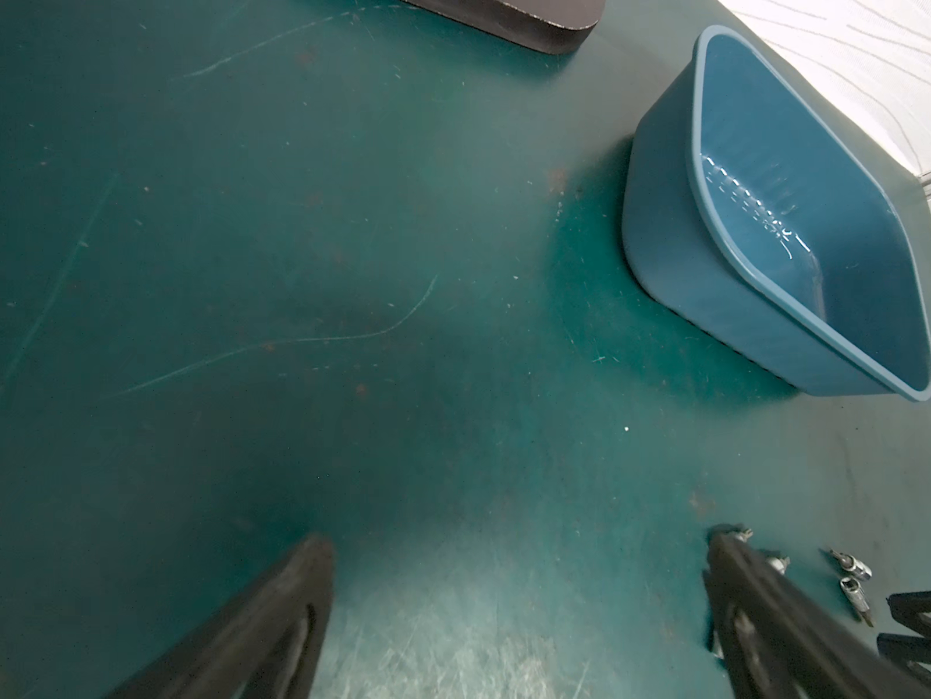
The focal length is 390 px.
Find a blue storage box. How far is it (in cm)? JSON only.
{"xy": [766, 239], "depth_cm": 30.7}
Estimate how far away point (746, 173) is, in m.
0.297
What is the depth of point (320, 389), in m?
0.135
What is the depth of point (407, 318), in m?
0.156
